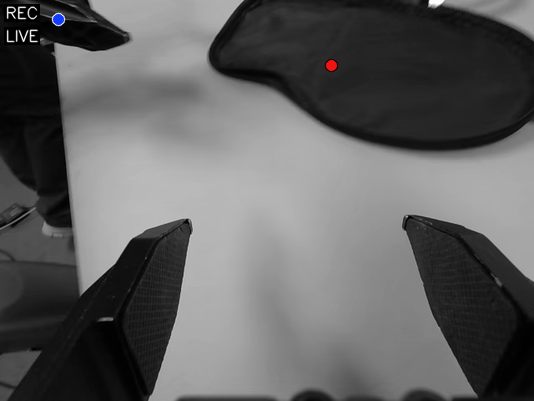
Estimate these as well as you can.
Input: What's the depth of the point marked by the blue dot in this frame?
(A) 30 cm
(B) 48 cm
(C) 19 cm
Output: (C) 19 cm
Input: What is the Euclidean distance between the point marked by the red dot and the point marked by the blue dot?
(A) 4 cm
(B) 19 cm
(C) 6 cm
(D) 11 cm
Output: (B) 19 cm
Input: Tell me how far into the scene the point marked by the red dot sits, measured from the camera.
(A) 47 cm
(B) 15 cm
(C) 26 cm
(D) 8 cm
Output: (C) 26 cm
